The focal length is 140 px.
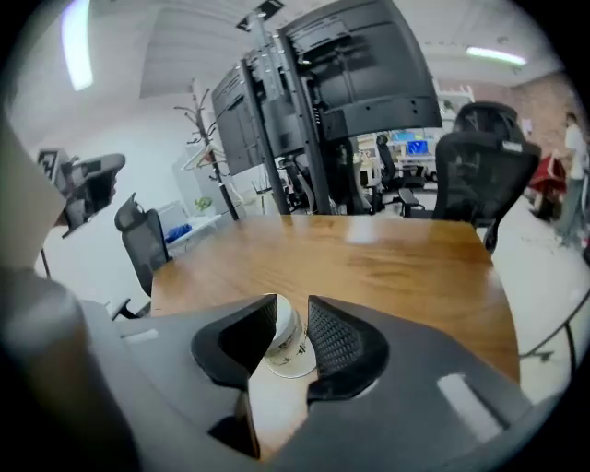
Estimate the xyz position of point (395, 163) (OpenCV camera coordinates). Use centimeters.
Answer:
(170.4, -116.4, 192.3)

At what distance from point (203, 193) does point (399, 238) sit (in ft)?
5.360

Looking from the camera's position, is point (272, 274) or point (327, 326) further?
point (272, 274)

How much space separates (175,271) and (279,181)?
554mm

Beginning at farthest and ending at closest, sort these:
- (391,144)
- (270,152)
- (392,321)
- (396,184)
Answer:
(391,144), (396,184), (270,152), (392,321)

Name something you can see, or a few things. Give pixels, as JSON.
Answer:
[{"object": "cup", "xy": [283, 348]}]

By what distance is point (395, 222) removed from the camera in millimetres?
315

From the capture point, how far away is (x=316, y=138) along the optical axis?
405 mm

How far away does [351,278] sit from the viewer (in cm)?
21.6

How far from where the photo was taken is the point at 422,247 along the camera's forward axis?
8.41 inches

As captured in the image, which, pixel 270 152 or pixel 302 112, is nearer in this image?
pixel 302 112

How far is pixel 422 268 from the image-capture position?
17.7 centimetres

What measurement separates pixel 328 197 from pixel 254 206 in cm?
179.8

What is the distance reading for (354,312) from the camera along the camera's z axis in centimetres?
8.0

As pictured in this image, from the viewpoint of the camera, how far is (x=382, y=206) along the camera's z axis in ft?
6.204

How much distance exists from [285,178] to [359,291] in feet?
6.373

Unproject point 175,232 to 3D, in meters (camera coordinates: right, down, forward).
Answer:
(-0.801, 0.005, 0.769)

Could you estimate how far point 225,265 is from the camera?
364 mm
